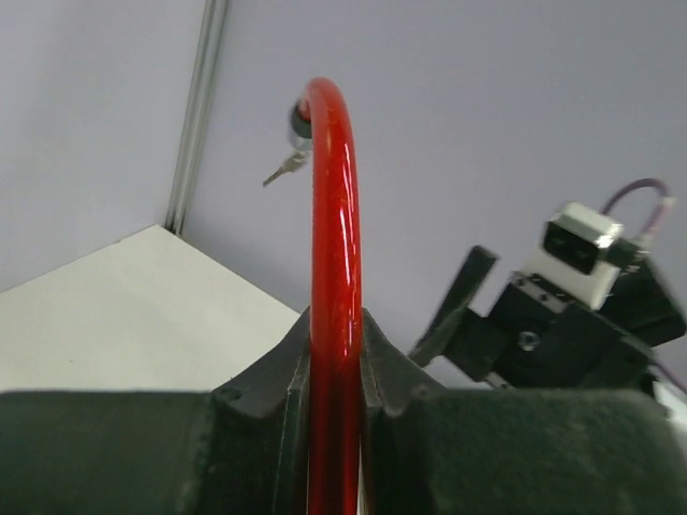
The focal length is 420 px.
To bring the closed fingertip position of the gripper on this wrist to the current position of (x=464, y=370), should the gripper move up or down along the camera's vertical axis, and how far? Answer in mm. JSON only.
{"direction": "down", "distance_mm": 68}

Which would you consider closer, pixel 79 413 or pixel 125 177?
pixel 79 413

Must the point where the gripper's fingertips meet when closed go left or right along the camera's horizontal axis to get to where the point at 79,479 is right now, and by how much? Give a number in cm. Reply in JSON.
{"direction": "left", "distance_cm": 1.6}

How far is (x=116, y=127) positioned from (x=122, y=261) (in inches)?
9.55

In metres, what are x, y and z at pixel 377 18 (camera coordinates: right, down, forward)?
(0.047, -0.360, 0.610)

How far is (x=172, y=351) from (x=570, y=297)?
1.867ft

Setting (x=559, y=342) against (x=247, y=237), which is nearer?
(x=559, y=342)

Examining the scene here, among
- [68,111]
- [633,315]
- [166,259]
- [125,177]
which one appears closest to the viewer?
[633,315]

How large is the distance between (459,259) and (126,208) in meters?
0.612

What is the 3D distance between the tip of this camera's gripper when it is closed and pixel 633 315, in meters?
0.292

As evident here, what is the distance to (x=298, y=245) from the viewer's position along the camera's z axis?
32.88 inches

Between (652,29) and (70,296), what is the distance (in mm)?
886

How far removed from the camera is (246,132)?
774 millimetres

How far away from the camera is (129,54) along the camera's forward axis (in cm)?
59.1

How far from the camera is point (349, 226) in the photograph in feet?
0.342

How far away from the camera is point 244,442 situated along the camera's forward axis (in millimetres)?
47

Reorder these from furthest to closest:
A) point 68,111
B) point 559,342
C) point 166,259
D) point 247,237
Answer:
point 247,237, point 166,259, point 68,111, point 559,342

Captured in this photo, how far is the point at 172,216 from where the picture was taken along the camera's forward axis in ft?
2.936

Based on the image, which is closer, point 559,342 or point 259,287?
point 559,342

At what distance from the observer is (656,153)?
0.546 meters

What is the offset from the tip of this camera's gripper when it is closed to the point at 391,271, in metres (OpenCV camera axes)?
(0.089, -0.002, 0.631)

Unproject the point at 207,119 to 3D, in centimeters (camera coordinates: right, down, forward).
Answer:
(-26.3, -27.3, 79.2)

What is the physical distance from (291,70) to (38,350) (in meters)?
0.568

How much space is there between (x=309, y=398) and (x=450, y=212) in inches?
24.97

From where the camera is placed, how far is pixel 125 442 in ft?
0.106

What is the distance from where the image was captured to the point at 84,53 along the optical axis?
531mm

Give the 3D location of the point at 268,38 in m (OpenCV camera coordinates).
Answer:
(-0.127, -0.372, 0.684)
